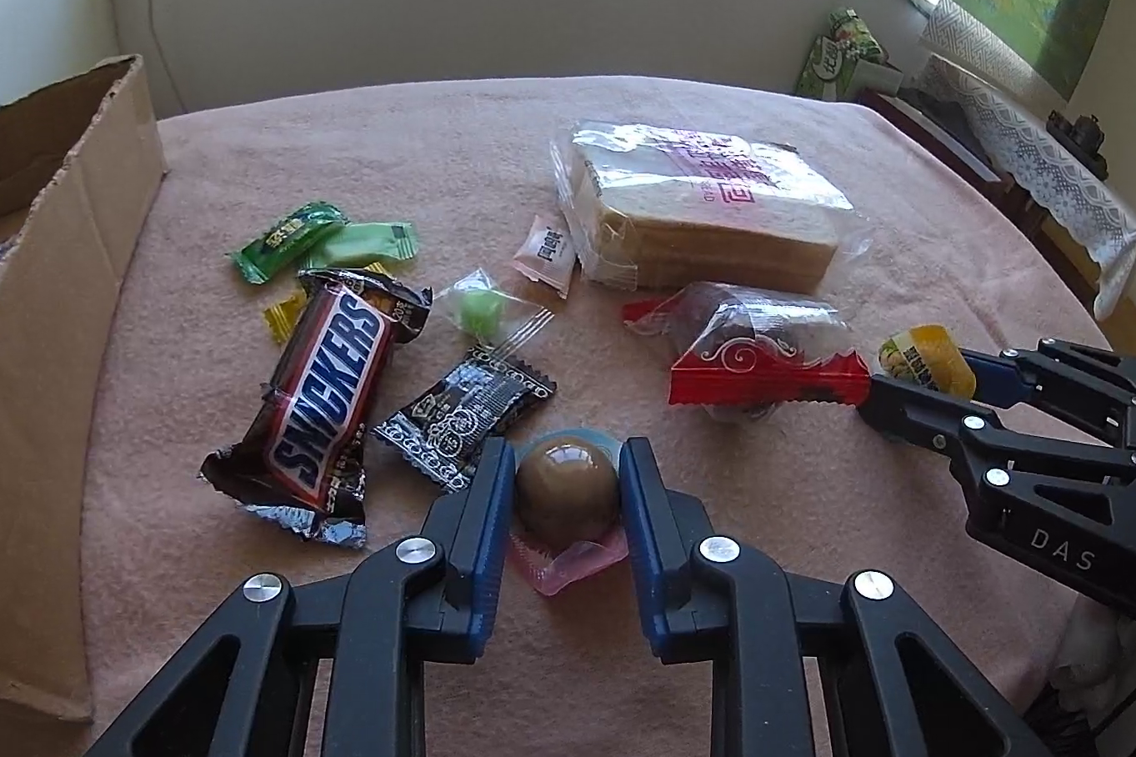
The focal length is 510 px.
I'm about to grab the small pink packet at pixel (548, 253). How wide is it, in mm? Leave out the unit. 21
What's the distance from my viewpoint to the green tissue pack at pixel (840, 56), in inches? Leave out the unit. 30.5
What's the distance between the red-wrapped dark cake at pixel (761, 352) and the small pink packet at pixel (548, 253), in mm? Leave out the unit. 91
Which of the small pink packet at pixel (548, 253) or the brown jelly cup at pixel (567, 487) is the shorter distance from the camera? brown jelly cup
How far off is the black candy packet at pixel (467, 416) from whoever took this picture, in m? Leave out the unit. 0.129
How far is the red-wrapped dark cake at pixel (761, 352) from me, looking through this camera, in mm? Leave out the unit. 117
